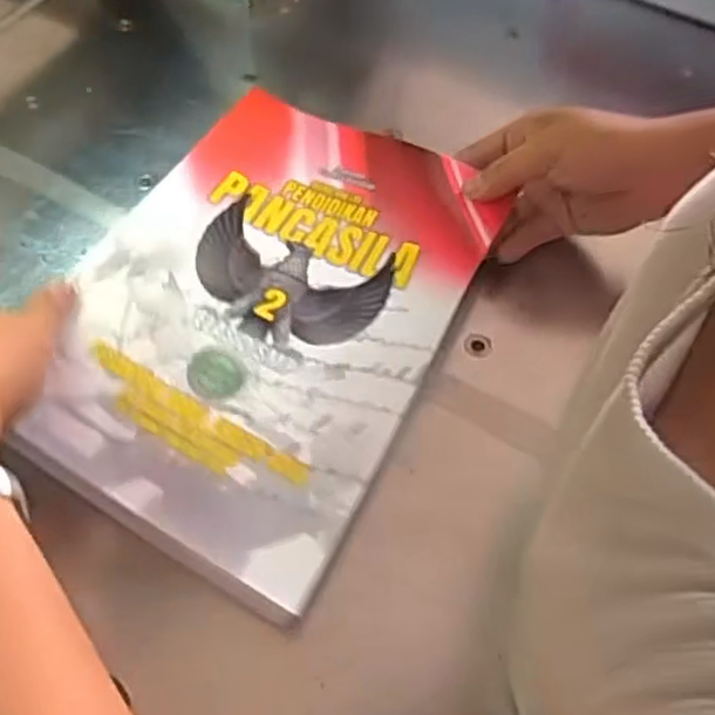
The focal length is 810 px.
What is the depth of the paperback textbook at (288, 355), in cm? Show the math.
Edge pixels: (392, 136), (180, 560)
Physical span ~ 29.3 cm
Span in the image = sqrt((392 - 180)**2 + (560 - 136)**2) = 474 px
Distance = focal length * physical span / span in the image = 810 * 29.3 / 474 = 50.1 cm
